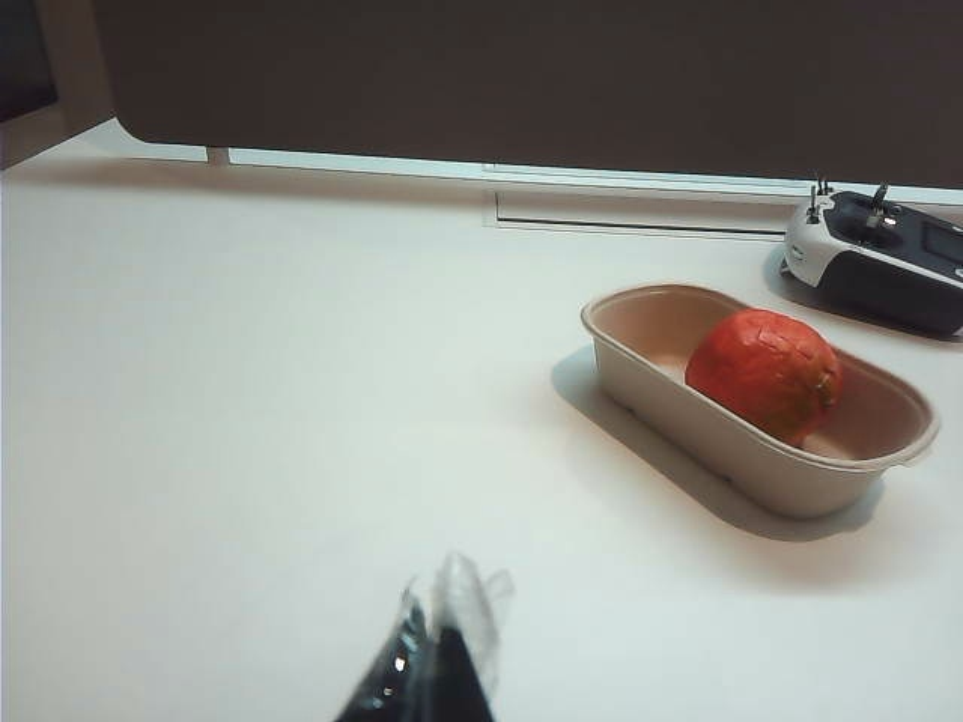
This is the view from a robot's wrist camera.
How much left-right adjustment before the fingers are lined up with the lunchbox at column 647, row 330? Use meters. Return JSON. Positive means right. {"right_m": 0.106}
